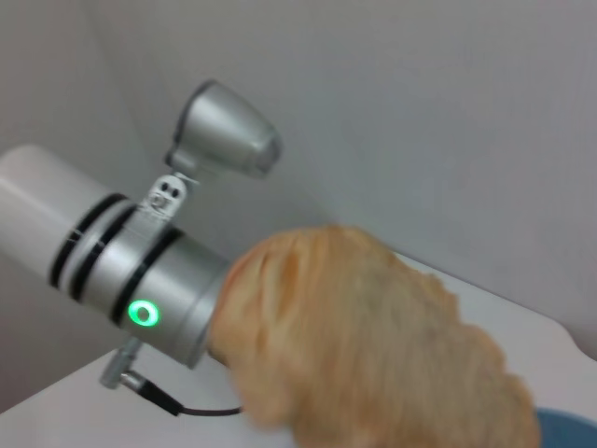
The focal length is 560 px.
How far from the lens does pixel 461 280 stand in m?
0.638

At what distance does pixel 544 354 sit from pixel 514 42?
269 mm

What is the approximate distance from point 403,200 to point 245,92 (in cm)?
29.6

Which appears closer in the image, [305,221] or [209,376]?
[209,376]

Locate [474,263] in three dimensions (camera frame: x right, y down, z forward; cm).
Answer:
(18.4, 4.2, 61.4)

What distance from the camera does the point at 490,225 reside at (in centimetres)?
56.9

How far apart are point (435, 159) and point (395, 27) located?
0.136 metres

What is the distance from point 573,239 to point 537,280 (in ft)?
0.220

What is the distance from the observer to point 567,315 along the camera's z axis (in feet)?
1.777

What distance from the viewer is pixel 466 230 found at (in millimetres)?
597

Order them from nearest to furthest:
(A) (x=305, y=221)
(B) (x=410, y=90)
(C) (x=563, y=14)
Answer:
(C) (x=563, y=14), (B) (x=410, y=90), (A) (x=305, y=221)

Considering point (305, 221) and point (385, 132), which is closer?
point (385, 132)

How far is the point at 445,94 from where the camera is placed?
0.526m

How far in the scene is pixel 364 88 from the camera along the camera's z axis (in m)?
0.608

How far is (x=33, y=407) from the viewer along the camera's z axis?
652 millimetres

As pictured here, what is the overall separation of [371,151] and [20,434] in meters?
0.496

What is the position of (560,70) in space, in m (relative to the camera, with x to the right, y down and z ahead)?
(0.191, -0.116, 0.428)

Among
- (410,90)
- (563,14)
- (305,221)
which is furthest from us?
(305,221)

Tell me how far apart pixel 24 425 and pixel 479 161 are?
556 millimetres

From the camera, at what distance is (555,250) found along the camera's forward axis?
1.713 feet

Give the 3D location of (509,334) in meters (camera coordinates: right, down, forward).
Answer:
(0.195, 0.104, 0.541)

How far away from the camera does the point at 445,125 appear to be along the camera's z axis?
1.788ft
